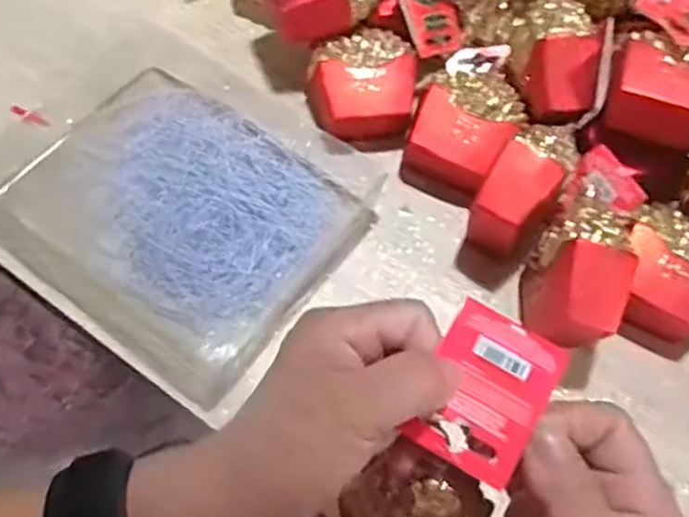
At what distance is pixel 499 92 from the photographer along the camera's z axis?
498mm

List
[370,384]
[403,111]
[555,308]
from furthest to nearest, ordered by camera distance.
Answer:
[403,111], [555,308], [370,384]

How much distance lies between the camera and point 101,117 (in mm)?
511

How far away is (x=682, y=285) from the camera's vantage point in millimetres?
449

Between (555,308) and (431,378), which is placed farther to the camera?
(555,308)

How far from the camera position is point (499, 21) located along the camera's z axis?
0.538 m

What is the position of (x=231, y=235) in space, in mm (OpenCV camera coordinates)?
(-72, -14, 458)

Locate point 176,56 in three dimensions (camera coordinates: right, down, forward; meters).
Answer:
(-0.129, -0.154, 0.550)

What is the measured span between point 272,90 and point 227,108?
0.048 metres

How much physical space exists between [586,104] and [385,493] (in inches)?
11.75

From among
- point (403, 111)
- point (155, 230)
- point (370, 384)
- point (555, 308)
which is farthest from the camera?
point (403, 111)

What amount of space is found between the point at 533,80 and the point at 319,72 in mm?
142

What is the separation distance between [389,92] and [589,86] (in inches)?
5.12

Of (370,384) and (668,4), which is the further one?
(668,4)

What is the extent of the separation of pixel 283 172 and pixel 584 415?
0.887ft

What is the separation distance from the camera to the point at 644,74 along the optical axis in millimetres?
459

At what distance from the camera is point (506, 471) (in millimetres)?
274

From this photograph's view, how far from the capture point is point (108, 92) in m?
0.525

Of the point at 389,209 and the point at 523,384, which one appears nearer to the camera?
the point at 523,384

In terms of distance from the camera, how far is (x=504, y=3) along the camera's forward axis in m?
0.534

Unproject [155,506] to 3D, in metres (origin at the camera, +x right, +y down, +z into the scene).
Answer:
(-0.072, 0.094, 0.273)

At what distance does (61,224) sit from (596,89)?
1.190 ft

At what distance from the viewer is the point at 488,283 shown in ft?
1.586
